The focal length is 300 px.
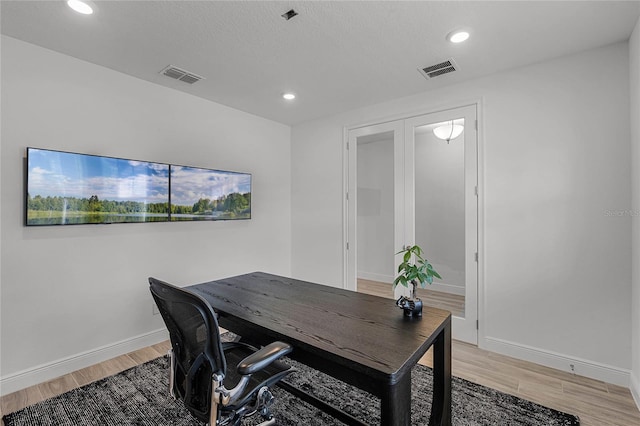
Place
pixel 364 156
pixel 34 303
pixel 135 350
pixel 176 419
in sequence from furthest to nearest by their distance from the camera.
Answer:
pixel 364 156
pixel 135 350
pixel 34 303
pixel 176 419

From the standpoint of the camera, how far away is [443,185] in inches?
131

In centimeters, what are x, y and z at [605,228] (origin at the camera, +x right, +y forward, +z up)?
(232, 246, -13)

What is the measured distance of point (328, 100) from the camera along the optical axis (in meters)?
3.67

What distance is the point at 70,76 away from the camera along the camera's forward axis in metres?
2.58

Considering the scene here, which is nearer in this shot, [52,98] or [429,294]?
[52,98]

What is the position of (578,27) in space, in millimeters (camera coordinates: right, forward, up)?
(1886, 2211, 1353)

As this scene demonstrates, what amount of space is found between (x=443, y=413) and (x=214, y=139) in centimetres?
349

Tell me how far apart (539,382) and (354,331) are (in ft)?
6.47

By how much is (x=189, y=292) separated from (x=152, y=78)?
269 cm

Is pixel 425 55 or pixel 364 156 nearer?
pixel 425 55

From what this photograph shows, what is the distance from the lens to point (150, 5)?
1.96 metres

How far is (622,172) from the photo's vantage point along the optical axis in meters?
2.39

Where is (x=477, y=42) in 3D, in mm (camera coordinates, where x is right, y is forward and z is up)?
(1246, 2396, 1348)

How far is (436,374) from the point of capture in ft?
5.65

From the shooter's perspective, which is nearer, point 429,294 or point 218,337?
point 218,337

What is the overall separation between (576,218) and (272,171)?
3526mm

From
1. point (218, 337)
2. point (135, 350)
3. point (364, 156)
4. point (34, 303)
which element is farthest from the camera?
point (364, 156)

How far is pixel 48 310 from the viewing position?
247cm

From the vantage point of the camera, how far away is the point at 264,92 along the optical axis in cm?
340

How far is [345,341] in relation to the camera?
1406 mm

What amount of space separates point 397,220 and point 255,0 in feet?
8.51

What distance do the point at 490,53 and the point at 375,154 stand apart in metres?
1.60
